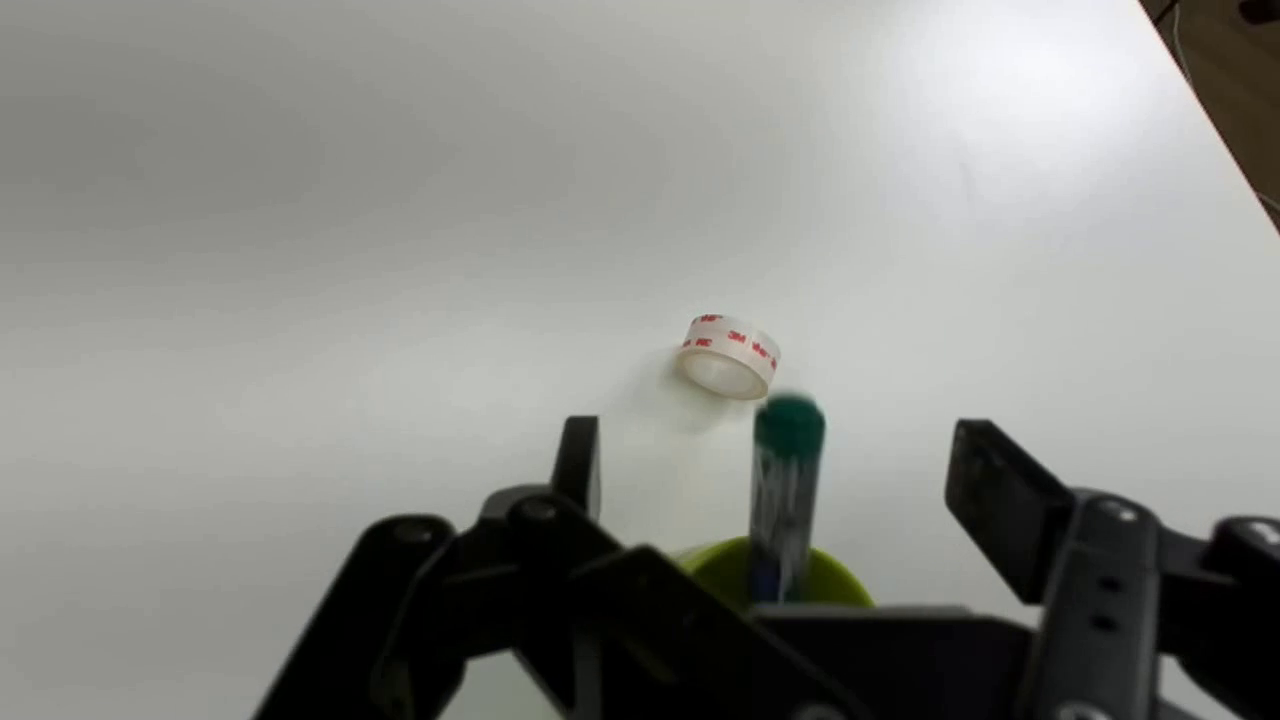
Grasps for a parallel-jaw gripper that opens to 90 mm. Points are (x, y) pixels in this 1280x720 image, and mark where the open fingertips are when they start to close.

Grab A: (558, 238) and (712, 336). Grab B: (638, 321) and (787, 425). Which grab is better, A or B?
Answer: B

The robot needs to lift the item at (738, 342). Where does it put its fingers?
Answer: [[698, 433], [742, 303]]

